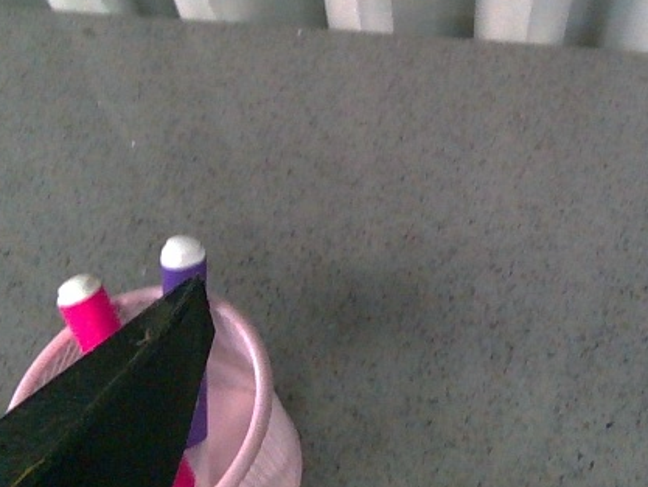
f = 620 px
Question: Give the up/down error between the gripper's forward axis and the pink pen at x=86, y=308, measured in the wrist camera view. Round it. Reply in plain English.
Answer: In the end effector frame, the vertical misalignment between the approach axis and the pink pen at x=86, y=308 is 8cm down.

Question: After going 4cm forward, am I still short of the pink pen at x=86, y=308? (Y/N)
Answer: Y

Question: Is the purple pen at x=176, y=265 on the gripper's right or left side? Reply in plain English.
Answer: Horizontally, the purple pen at x=176, y=265 is offset from the gripper to the left.

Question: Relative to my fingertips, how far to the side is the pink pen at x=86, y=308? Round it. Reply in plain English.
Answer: The lateral shift required before the jaws line up with the pink pen at x=86, y=308 is 11cm left.

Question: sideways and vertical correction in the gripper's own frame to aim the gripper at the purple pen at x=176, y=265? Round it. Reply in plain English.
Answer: The in-plane displacement from the gripper axis to the purple pen at x=176, y=265 amounts to 9cm left and 8cm down.

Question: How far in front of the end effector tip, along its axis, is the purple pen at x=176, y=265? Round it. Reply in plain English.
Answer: To be level with the purple pen at x=176, y=265, the gripper must still advance 10cm.

